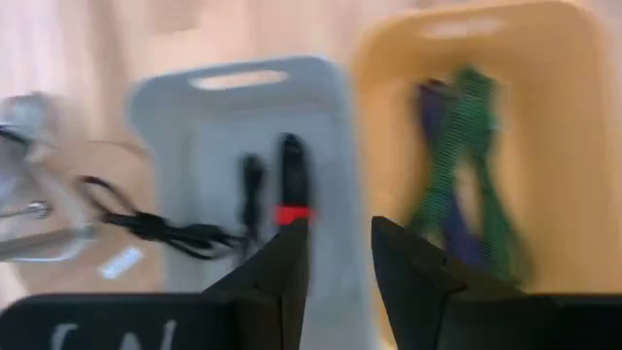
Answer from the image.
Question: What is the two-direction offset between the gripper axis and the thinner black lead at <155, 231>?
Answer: Left by 111 millimetres, then down by 45 millimetres

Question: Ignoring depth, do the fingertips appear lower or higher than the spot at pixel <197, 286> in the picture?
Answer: Higher

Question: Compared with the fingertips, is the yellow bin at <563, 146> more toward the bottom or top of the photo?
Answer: Top

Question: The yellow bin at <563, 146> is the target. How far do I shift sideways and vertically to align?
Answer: Right by 148 millimetres, then up by 7 millimetres

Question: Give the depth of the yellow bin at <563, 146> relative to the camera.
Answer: ~198 millimetres

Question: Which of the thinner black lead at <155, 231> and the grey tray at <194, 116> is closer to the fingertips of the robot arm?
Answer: The thinner black lead

